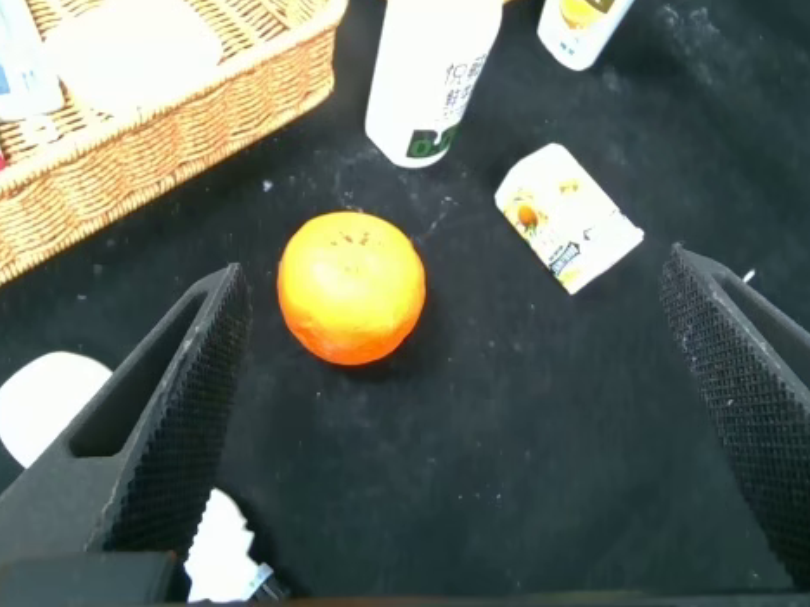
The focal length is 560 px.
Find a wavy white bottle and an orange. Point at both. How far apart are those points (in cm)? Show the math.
Wavy white bottle: at (442, 25), depth ≈ 27.0 cm
Orange: at (348, 268), depth ≈ 24.8 cm
Difference in the image plane ≈ 12.7 cm
Depth difference = 27.0 − 24.8 = 2.2 cm
Straight-line distance = √(difference in the image plane² + depth difference²) = √(12.7² + 2.2²) = 12.9 cm
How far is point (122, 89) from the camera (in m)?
0.319
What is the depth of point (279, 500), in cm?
26.8
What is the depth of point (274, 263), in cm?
31.6
